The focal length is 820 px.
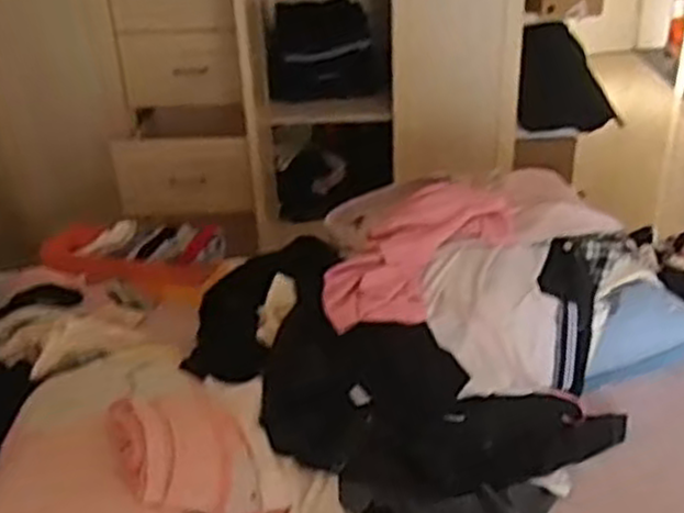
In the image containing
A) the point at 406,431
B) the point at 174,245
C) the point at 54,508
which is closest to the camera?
the point at 54,508

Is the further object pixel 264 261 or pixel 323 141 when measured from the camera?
pixel 323 141

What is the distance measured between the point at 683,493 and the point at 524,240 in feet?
1.704

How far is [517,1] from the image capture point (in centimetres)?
259.0

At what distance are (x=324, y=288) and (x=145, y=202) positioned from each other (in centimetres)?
123.9

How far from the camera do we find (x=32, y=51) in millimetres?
2588

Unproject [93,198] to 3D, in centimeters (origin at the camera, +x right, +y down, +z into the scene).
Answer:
(-79.8, -18.8, 273.5)

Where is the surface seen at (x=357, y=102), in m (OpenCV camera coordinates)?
(0.054, -0.521, 2.780)

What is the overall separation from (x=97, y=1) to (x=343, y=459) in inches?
71.84

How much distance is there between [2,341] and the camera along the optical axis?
1.508 meters

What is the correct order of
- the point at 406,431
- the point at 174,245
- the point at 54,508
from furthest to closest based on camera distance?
the point at 174,245 > the point at 406,431 > the point at 54,508

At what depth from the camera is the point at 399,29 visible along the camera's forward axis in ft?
8.585

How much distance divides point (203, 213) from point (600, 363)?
4.521 ft

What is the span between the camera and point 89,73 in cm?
260.9

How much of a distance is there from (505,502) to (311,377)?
35.5cm

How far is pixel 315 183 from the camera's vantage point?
9.619 ft

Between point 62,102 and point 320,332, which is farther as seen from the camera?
point 62,102

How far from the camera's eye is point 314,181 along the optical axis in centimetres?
293.3

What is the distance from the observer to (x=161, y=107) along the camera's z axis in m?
2.732

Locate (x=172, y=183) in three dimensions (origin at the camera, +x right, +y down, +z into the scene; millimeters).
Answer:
(-490, -212, 2447)

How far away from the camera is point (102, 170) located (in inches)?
106.21

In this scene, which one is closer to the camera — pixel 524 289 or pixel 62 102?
pixel 524 289

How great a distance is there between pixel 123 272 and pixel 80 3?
3.801 feet
